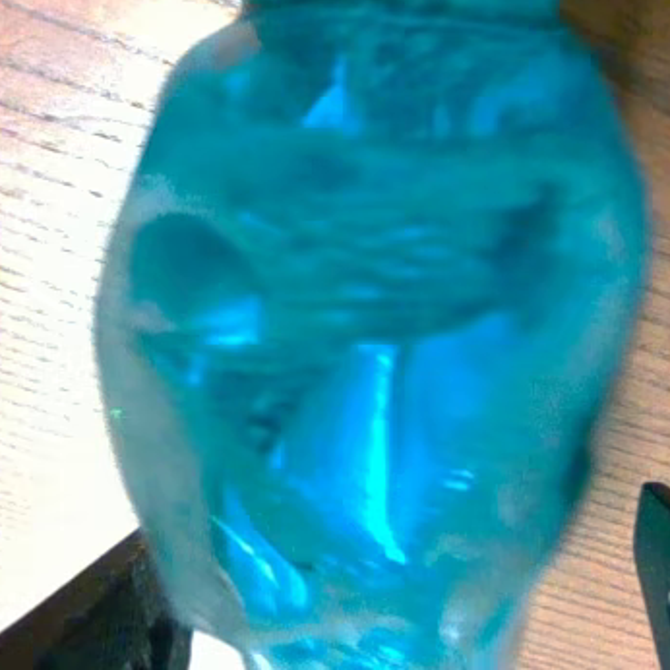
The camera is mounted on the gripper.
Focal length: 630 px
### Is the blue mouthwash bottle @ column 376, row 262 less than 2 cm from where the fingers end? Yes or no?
no

